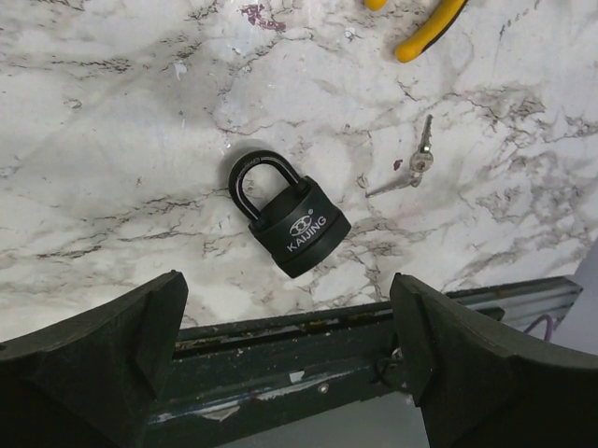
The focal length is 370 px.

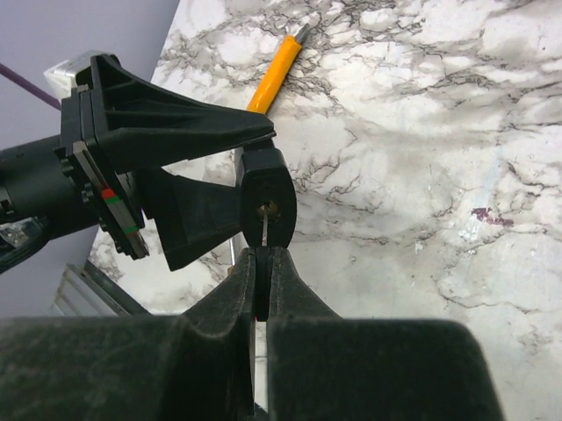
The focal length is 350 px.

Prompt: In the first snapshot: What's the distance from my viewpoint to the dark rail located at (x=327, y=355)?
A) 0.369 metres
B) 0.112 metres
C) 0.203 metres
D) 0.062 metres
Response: A)

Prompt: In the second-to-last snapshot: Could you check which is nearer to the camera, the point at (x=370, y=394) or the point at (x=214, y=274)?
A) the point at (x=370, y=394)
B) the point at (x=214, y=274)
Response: B)

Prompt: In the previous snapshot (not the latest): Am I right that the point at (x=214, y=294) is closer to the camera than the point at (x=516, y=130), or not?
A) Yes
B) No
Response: A)

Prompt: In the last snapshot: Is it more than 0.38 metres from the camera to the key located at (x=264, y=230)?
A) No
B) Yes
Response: A)

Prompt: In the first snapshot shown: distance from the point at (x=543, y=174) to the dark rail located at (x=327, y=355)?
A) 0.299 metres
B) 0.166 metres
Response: A)

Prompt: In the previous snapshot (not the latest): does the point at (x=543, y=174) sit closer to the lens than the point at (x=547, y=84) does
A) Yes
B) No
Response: B)

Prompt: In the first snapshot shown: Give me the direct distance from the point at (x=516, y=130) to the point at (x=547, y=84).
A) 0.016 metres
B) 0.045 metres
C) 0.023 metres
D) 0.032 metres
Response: B)

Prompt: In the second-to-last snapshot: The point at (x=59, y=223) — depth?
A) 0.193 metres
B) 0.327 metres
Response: A)

